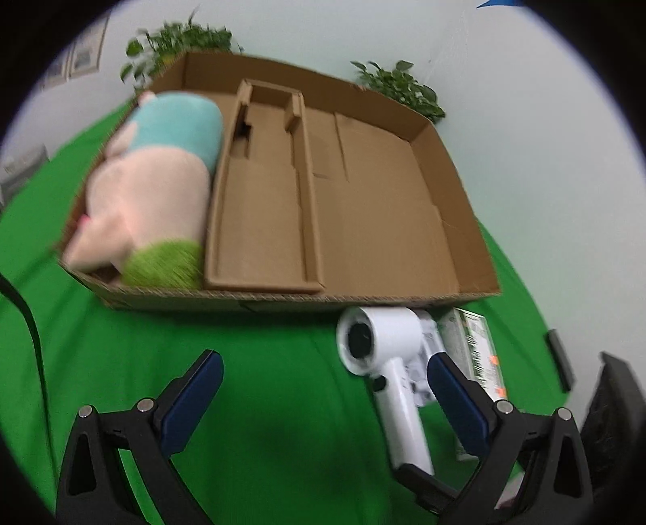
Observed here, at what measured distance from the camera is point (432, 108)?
771 millimetres

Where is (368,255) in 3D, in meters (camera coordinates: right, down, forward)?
(0.049, -0.027, 0.273)

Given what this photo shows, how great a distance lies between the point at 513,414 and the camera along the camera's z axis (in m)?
0.05

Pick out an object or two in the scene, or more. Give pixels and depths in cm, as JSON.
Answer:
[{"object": "plush pig", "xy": [154, 182], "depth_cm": 11.2}, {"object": "narrow cardboard insert", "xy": [263, 202], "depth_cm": 19.1}]

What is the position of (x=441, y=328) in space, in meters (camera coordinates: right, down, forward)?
(0.142, 0.060, 0.273)

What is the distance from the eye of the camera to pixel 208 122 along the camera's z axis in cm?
14.5

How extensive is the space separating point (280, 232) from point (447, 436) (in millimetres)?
255

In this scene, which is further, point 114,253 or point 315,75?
point 315,75

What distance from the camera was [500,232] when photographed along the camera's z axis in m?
0.62

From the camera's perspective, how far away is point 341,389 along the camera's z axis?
0.19 meters

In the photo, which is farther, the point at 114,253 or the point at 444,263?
the point at 444,263

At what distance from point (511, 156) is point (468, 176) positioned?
198mm

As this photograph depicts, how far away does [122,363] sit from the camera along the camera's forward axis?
0.13 metres

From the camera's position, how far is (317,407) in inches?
6.91

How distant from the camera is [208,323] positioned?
0.18 meters

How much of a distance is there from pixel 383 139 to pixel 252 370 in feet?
1.34

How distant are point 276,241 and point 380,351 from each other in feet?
0.38
